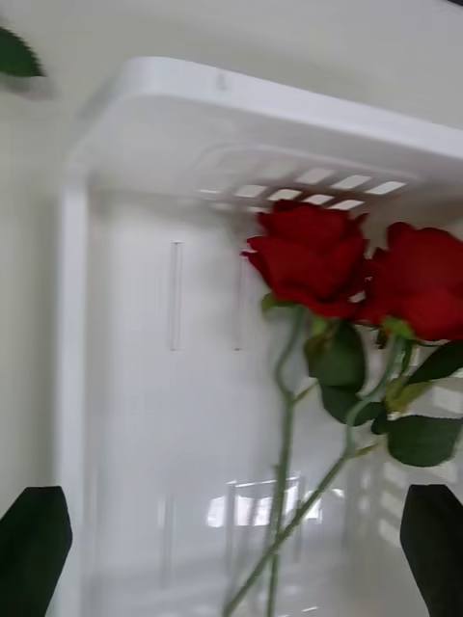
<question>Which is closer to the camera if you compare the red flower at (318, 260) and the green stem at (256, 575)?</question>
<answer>the red flower</answer>
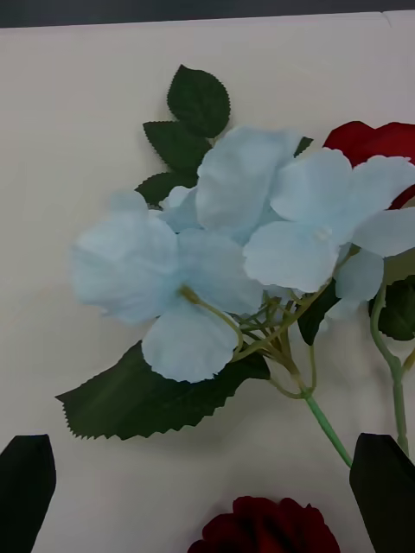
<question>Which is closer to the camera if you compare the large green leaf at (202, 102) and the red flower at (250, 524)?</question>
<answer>the red flower</answer>
